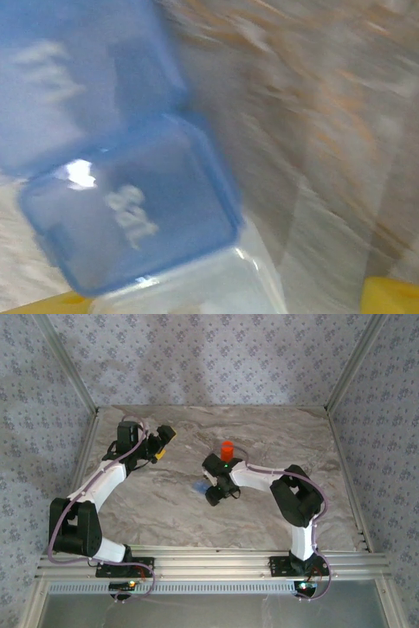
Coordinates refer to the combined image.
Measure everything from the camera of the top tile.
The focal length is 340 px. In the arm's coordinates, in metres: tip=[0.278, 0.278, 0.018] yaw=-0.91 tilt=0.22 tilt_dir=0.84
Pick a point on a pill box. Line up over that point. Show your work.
Pill box: at (126, 211)
Spot straight below the gripper: (243, 296)
Error right in the image ≈ -0.024 m
Error up in the image ≈ 0.031 m
Image right, in the arm's axes = (cos(yaw), sin(yaw)) = (cos(-0.91), sin(-0.91)) = (0.614, -0.790)
Image up, in the arm's axes = (-sin(yaw), cos(yaw)) = (0.790, 0.614)
Move = error right * image right + error up * image up = -0.024 * (0.614, -0.790) + 0.031 * (0.790, 0.614) = (0.010, 0.038) m
Target = tip + move = (0.278, 0.278) + (0.010, 0.038) = (0.288, 0.316) m
Length of the move = sqrt(0.010^2 + 0.038^2) = 0.039 m
Already lined up (within 0.02 m)? 0.039 >= 0.02, so no
